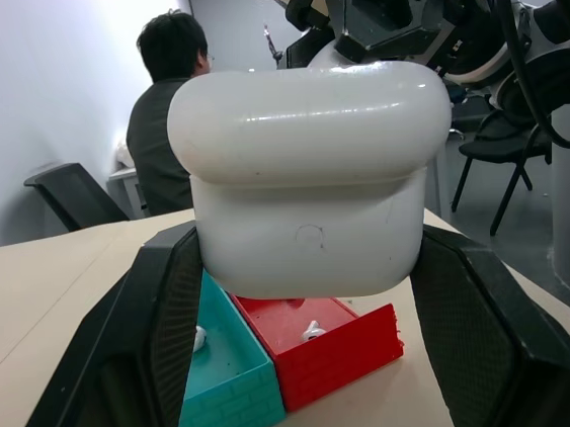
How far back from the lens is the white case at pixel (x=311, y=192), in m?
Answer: It's roughly 0.082 metres from the lens.
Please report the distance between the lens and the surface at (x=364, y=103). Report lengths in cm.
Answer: The surface at (x=364, y=103) sits about 7.3 centimetres away.
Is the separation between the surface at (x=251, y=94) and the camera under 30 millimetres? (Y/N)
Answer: N
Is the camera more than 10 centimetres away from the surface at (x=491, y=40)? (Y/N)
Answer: Y
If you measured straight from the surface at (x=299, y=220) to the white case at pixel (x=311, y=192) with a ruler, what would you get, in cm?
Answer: Just about 0.6 centimetres.
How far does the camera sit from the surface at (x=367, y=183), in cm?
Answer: Approximately 8.0 centimetres.
